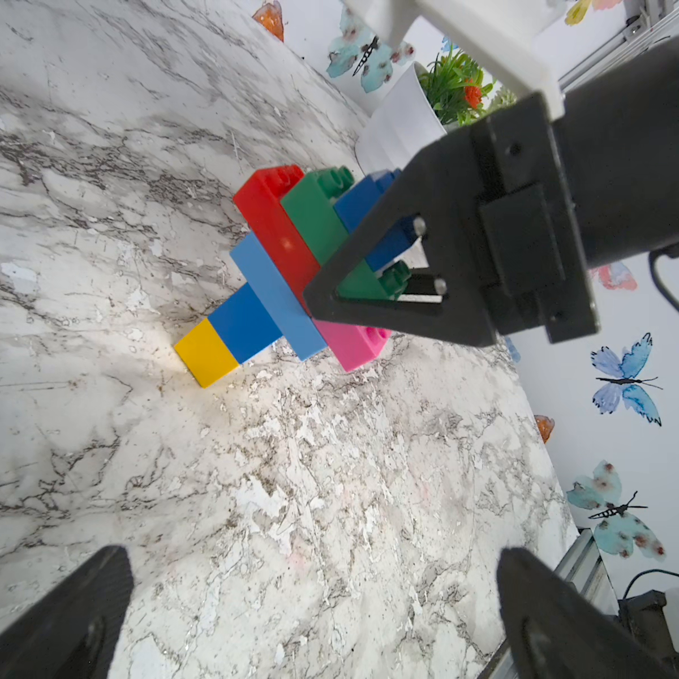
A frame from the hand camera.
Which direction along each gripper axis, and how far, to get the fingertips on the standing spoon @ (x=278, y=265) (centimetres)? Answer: The TCP reaches the standing spoon @ (x=278, y=265) after a tool-frame translation of 1.4 cm to the left, 4.0 cm up and 10.9 cm forward.
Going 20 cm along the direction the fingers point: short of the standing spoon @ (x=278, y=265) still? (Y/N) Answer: N.
